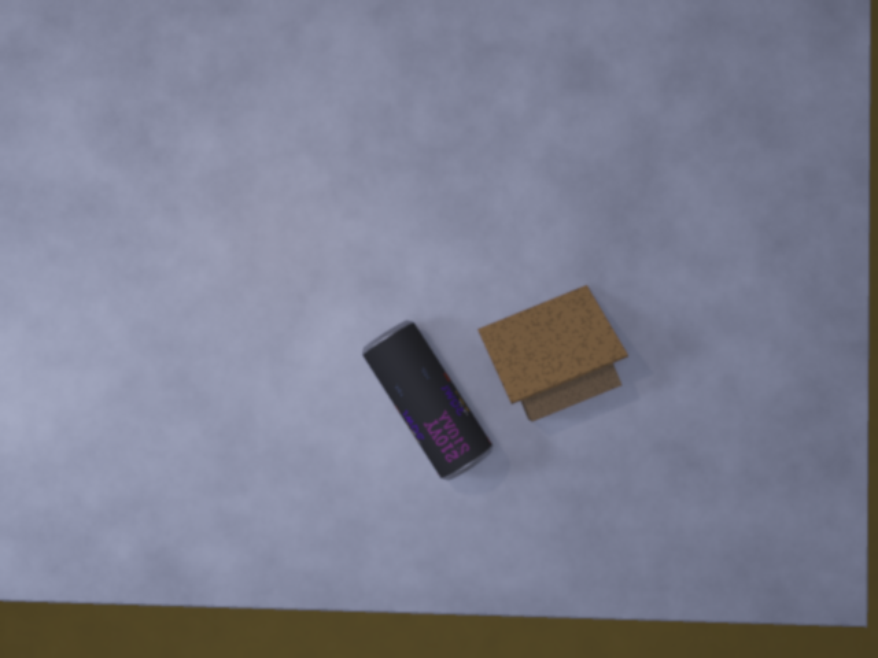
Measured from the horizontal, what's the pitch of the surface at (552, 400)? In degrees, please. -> 0
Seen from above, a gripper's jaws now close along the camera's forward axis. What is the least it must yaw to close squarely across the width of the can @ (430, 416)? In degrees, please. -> 57
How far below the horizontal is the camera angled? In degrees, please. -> 87
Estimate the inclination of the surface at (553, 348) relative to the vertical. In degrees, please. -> 56
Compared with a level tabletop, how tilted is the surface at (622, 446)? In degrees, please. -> 0
